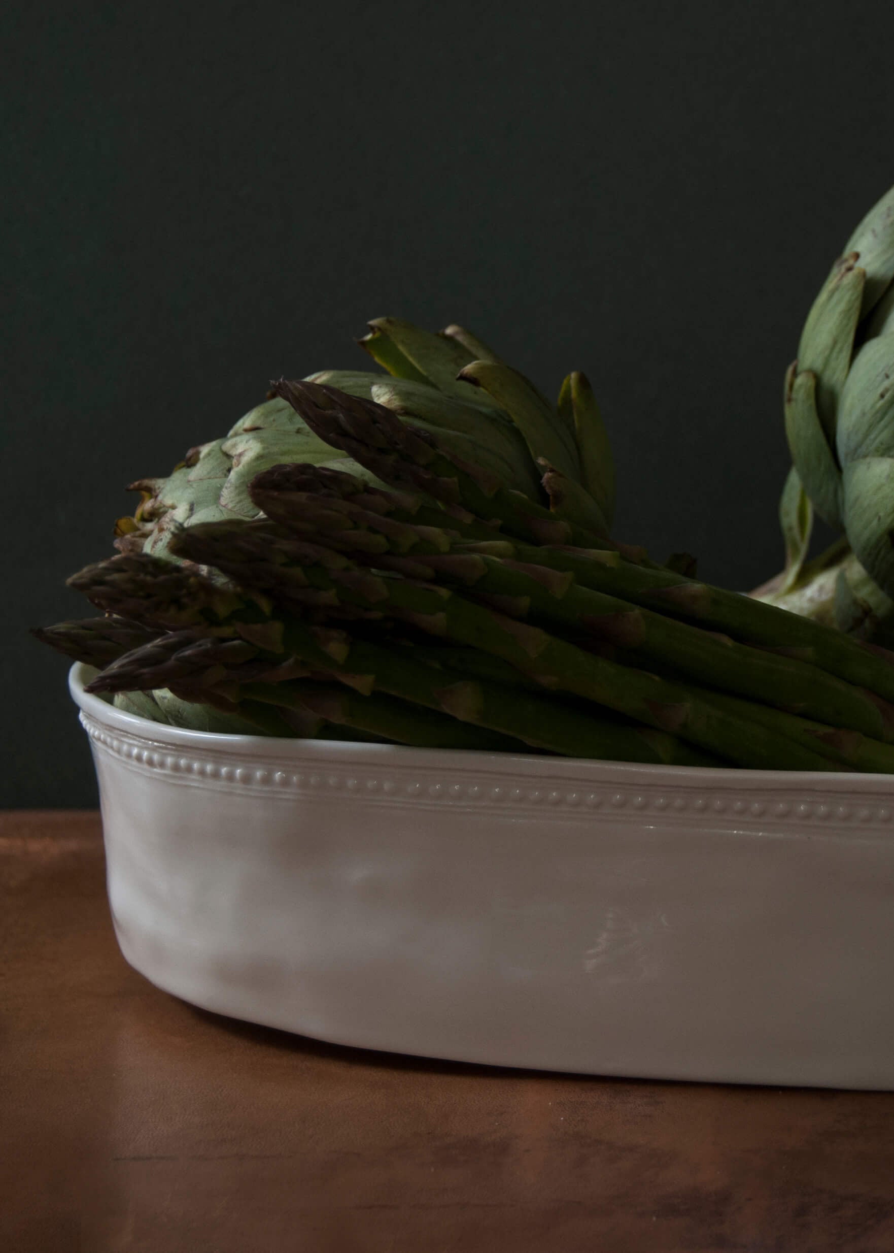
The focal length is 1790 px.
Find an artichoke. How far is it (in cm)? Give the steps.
Position in the image: (419, 397)
Edges: (115, 540), (589, 386)
Apparent size = √((589 − 115)² + (540 − 386)²) = 498 px
Actual size ≈ 11.7 cm
Depth = focal length × actual size / apparent size = 1790 × 11.7 / 498 = 42.1 cm
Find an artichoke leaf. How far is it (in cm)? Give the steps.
Position in the image: (833, 337)
Edges: (830, 442), (848, 255)
Apparent size = √((848 − 830)² + (442 − 255)²) = 188 px
Actual size ≈ 4.9 cm
Depth = focal length × actual size / apparent size = 1790 × 4.9 / 188 = 46.7 cm
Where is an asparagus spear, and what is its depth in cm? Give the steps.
Position in the image: (497, 638)
Edges: (192, 528), (828, 768)
Apparent size = √((828 − 192)² + (768 − 528)²) = 680 px
Actual size ≈ 13.7 cm
Depth = focal length × actual size / apparent size = 1790 × 13.7 / 680 = 36.1 cm
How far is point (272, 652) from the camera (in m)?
0.362
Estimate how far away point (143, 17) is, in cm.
58.7
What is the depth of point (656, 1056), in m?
0.372
